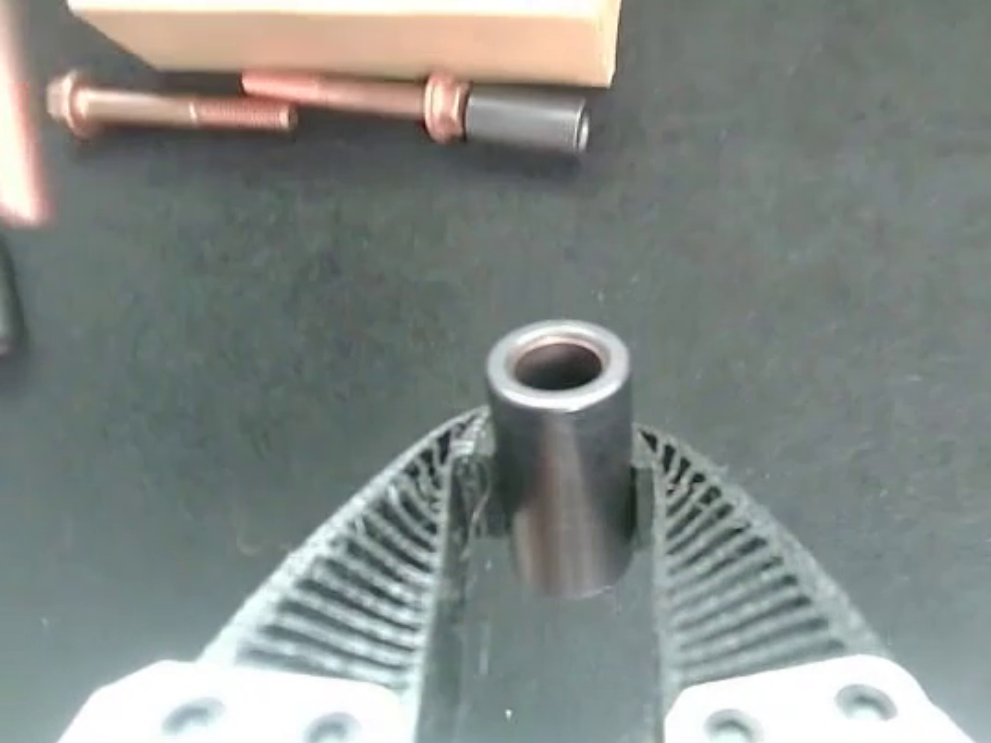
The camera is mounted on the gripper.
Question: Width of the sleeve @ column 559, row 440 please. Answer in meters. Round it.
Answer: 0.02 metres

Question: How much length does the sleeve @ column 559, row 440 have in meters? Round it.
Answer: 0.04 metres

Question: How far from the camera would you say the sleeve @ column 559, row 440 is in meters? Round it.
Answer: 0.11 metres

